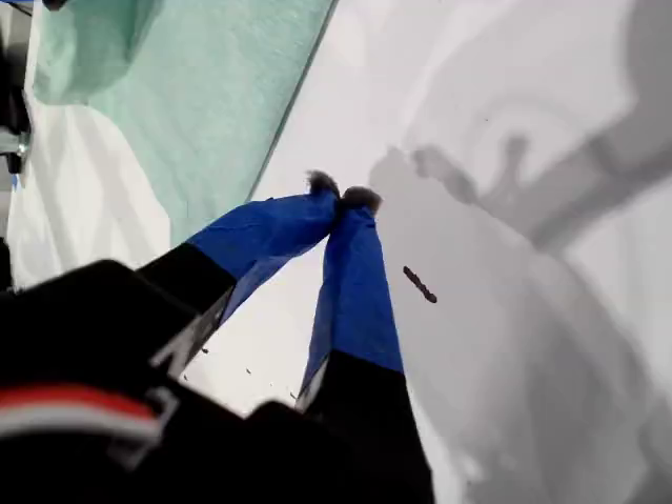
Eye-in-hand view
Depth-wise, of the surface at (506,363) and the surface at (375,114), the nearer is the surface at (506,363).
Measured from the camera, the surface at (438,336) is 0.191 metres away.
The camera sees the surface at (465,152) at a depth of 0.171 metres.
Checking the surface at (542,457) against the surface at (370,126), the one with less depth is the surface at (542,457).
The distance from the camera to the surface at (444,117) is 0.176 metres.
A string stretched from the surface at (506,363) to the surface at (370,126) would measure 0.100 metres.
